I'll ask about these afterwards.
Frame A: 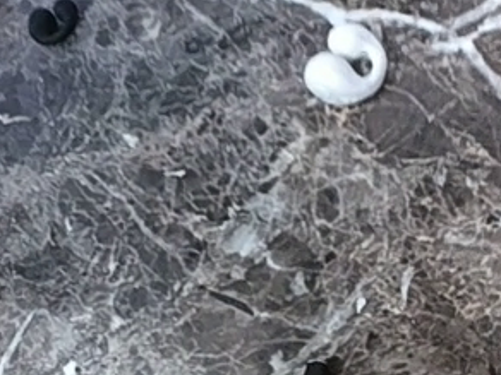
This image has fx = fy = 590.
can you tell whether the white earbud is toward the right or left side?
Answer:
right
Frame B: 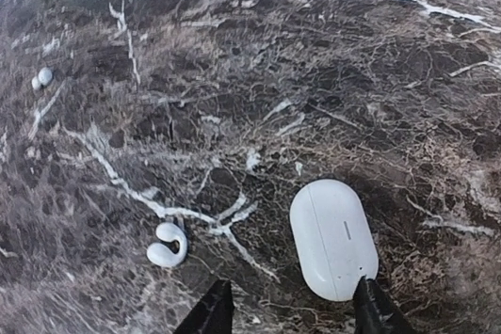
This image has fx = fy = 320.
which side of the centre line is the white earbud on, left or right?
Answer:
left
